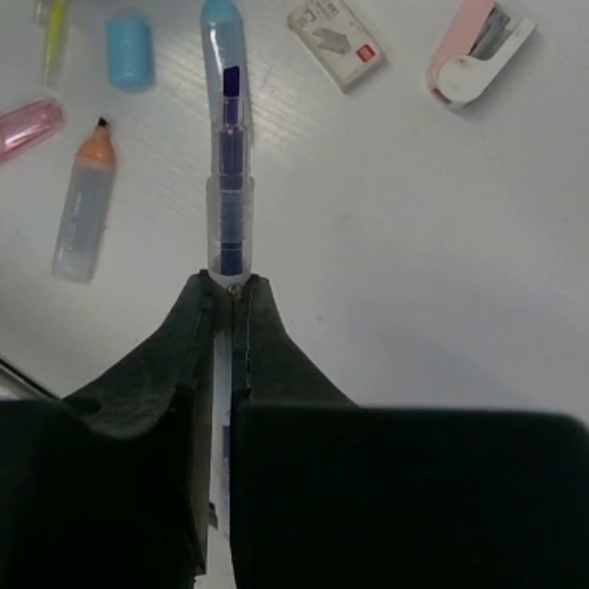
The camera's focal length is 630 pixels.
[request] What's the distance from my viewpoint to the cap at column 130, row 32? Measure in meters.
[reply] 0.375 m
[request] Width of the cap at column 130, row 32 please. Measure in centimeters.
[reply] 2.7 cm
